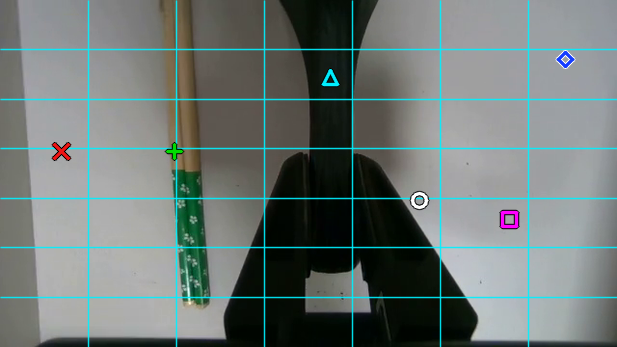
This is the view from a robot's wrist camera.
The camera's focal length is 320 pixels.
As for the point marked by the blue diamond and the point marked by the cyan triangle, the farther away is the point marked by the blue diamond.
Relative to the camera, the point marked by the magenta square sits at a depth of 16.6 centimetres.
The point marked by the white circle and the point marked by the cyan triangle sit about 8.6 centimetres from each other.
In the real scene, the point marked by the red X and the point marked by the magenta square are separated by 24.1 centimetres, point to point.
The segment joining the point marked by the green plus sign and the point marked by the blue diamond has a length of 20.0 centimetres.
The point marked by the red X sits 16.5 centimetres from the camera.
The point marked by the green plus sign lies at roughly 16.2 centimetres from the camera.
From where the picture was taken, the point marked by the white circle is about 16.6 centimetres away.
